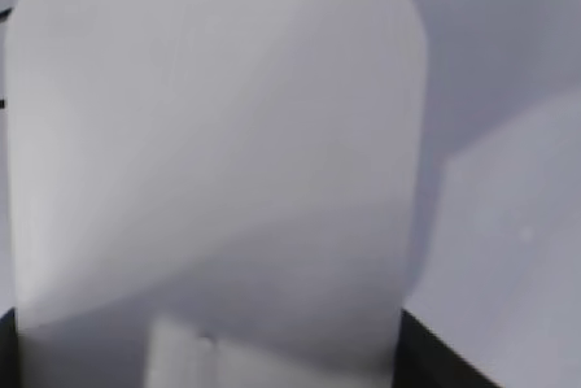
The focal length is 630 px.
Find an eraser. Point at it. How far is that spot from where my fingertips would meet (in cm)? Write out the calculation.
Where the fingertips would meet: at (201, 343), depth ≈ 12.1 cm
Eraser: at (212, 182), depth ≈ 9.3 cm
Forward = object depth − fingertip depth = 9.3 − 12.1 = -2.8 cm
Right of the fingertips ≈ 0.2 cm
Down from the fingertips ≈ -2.9 cm
Distance = √(forward² + right² + down²) = √((-2.8)² + 0.2² + (-2.9)²) = 4.0 cm
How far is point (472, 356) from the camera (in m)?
0.198
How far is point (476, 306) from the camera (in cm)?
19.3
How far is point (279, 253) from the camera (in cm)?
9.6
